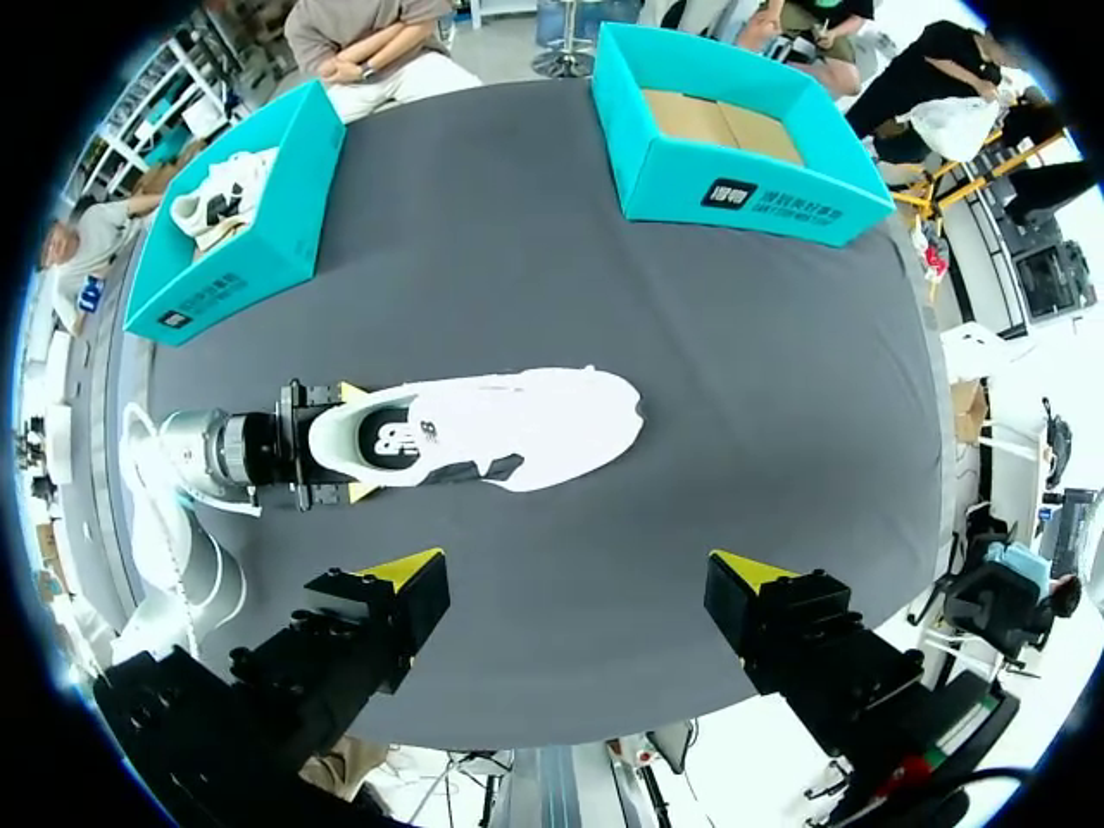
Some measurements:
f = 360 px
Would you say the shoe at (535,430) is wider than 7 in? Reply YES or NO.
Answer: NO.
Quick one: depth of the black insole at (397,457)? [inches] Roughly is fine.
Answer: 12 in.
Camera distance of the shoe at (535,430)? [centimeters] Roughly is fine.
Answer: 29 cm.
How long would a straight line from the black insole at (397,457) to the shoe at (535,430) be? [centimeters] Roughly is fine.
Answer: 14 cm.
